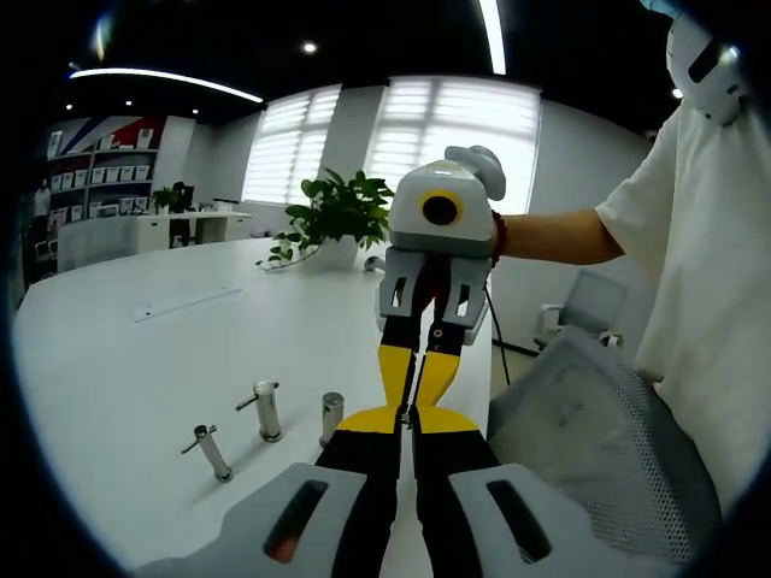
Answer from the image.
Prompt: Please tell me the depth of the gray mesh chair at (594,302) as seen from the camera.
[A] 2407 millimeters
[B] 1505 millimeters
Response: B

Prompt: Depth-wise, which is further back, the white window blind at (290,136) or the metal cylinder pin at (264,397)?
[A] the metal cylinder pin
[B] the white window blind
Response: B

